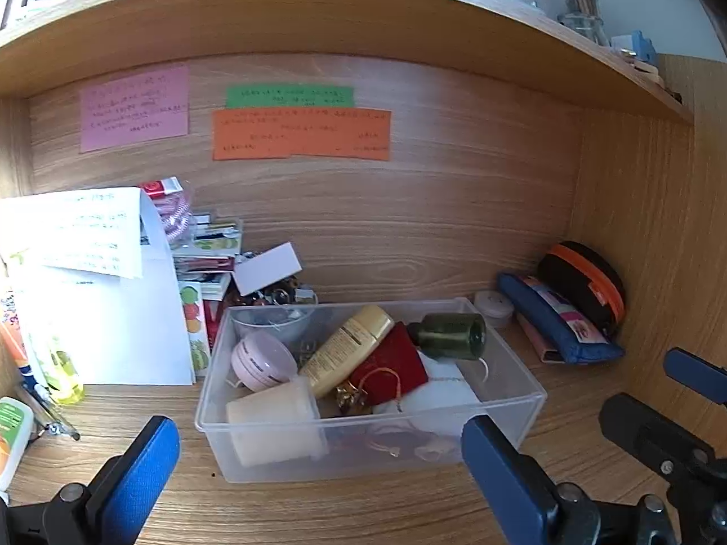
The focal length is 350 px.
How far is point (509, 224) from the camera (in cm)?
43.8
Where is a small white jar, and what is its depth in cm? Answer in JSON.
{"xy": [493, 307], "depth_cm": 44.8}
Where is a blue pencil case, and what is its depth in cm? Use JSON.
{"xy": [557, 324], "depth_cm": 35.2}
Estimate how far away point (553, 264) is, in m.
0.409
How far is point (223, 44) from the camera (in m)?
0.243
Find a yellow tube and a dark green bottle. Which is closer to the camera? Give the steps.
Yellow tube: at (350, 343), depth: about 31.2 cm
Dark green bottle: at (451, 334), depth: about 28.0 cm
Comparison: 28.0 < 31.2
Closer: dark green bottle
